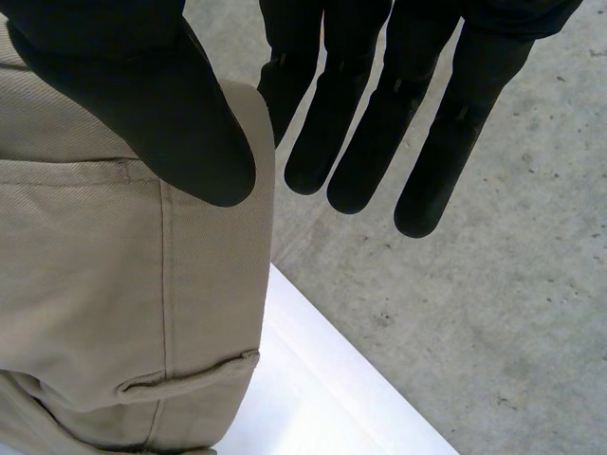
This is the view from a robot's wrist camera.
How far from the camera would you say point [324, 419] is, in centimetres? 47
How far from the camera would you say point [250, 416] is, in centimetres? 41
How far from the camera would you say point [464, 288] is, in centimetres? 58
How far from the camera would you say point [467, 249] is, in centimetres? 58
